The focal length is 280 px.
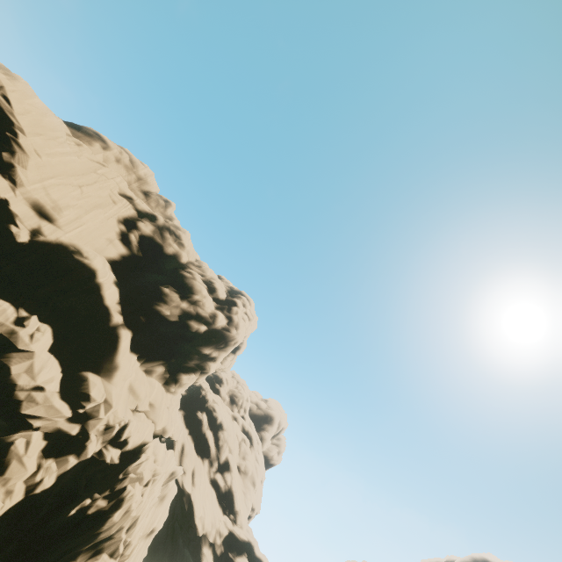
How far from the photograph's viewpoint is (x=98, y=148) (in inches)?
1310

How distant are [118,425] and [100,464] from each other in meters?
2.36

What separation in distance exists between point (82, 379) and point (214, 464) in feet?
101

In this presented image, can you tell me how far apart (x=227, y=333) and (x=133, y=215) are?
17.5 m

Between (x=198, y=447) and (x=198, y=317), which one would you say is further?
(x=198, y=447)

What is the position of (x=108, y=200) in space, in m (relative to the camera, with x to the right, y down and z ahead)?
(-18.02, -8.39, 29.34)

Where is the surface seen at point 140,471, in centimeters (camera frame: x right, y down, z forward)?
(-980, 1330, 1966)

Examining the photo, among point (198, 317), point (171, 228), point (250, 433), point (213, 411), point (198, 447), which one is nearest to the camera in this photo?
point (198, 317)

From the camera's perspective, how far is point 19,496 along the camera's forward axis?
1518cm

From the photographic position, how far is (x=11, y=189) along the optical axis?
782 inches

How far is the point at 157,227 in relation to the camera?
34.5 metres

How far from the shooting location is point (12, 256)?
64.4 ft

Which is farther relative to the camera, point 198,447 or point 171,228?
point 198,447

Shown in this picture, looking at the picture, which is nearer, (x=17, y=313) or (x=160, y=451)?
(x=17, y=313)

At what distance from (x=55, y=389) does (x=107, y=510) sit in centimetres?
820

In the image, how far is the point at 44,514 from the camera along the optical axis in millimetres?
16016

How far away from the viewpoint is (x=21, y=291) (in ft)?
64.4

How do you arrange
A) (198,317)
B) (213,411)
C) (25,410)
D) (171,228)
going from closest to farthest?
1. (25,410)
2. (198,317)
3. (171,228)
4. (213,411)

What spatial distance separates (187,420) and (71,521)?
30.2 meters

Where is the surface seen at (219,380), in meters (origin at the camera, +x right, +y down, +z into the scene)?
(-13.14, 21.16, 59.66)

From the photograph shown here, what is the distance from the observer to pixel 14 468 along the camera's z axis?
49.2 feet

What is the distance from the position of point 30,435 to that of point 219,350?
58.6ft

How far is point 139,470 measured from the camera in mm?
19531
